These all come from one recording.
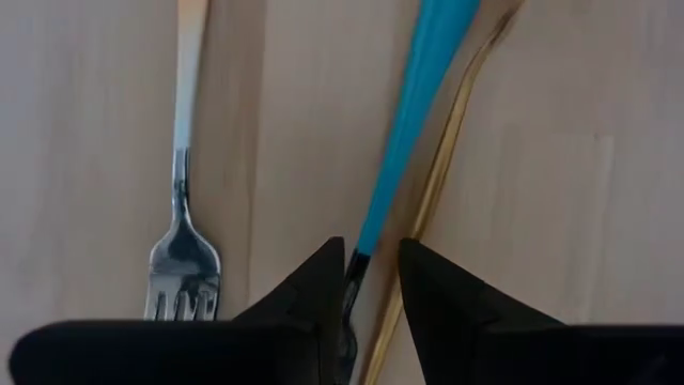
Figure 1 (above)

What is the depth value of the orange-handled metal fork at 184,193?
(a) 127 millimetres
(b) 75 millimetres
a
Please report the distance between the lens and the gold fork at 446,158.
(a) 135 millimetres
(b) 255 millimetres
a
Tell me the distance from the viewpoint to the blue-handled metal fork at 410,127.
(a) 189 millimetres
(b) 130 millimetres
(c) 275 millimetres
b
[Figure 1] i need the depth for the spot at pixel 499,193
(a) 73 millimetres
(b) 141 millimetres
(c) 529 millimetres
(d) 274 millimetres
b
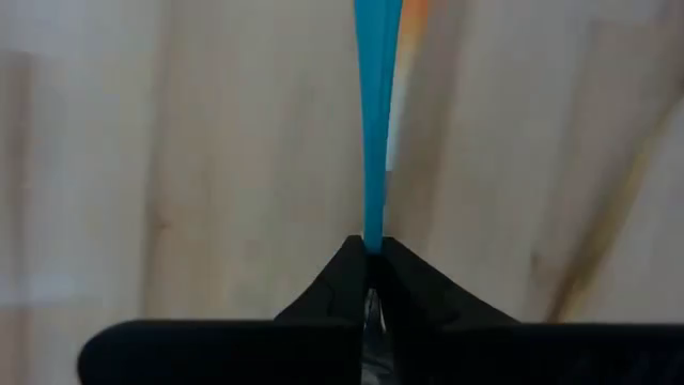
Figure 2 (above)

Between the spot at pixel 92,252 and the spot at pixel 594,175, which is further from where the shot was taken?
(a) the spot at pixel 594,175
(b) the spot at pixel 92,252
b
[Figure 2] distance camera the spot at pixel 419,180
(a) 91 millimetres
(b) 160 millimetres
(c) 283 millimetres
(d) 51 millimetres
b
